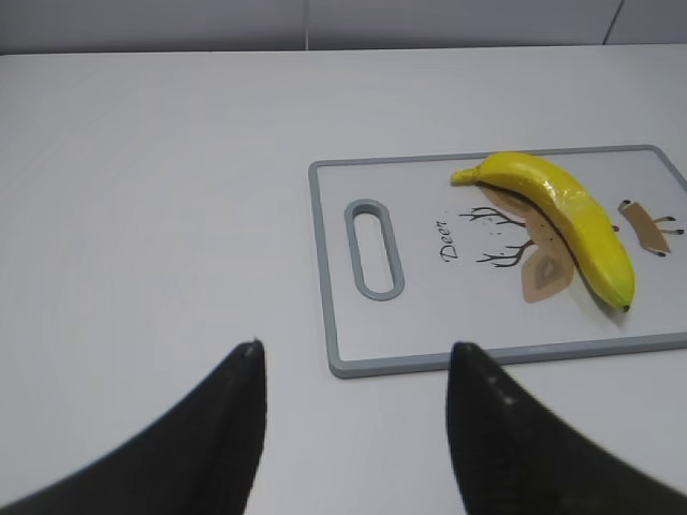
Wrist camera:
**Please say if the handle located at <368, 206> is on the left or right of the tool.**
Confirmed: right.

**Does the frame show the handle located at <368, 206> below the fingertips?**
No.

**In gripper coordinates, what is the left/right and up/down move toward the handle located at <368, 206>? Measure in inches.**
You'd move 0.7in to the right and 2.6in down.

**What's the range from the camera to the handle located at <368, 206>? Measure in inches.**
19.1in from the camera.

